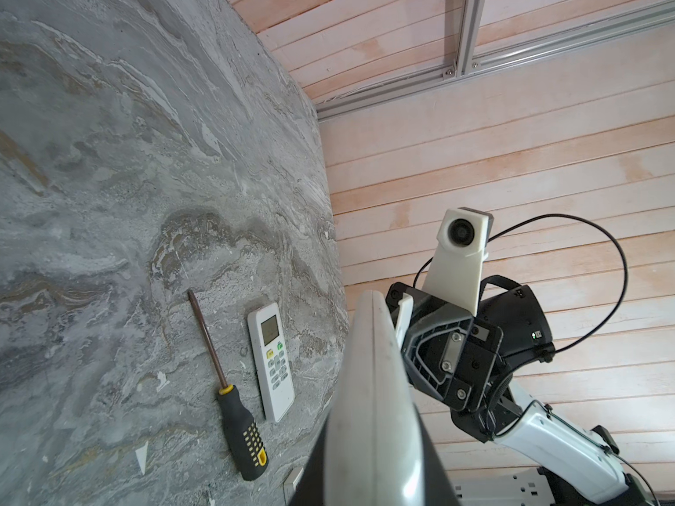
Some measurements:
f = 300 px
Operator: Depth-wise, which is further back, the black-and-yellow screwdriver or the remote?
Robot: remote
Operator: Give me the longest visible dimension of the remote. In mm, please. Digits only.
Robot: 133
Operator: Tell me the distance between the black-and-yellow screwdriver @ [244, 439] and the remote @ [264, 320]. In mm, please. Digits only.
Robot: 119
